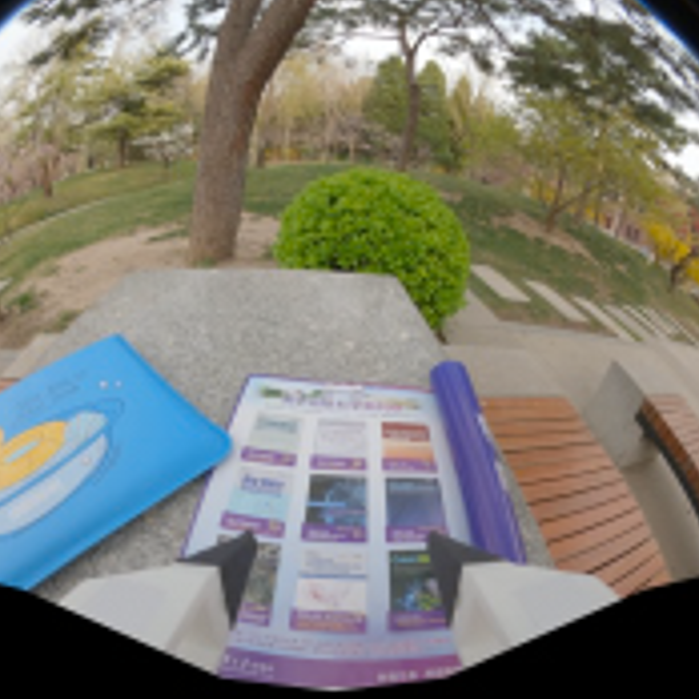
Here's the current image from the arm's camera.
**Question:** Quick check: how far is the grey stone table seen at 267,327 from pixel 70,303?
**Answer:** About 2475 millimetres

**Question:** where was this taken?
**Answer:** outdoors in a park

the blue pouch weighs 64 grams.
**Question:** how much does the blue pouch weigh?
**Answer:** 64 grams

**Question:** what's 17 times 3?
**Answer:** 51

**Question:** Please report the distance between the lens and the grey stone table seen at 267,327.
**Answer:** About 483 millimetres

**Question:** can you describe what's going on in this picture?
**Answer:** it's an outdoor park scene with a stone table holding a blue pouch, a printed poster or leaflet and a purple rolled-up edge or tube. gripper fingers reach in from the bottom, and there are wooden slatted seats to the right. behind the table are a round green bush, trees and grass.

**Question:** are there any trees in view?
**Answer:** yes, several

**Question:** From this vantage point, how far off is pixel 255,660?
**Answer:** About 134 millimetres

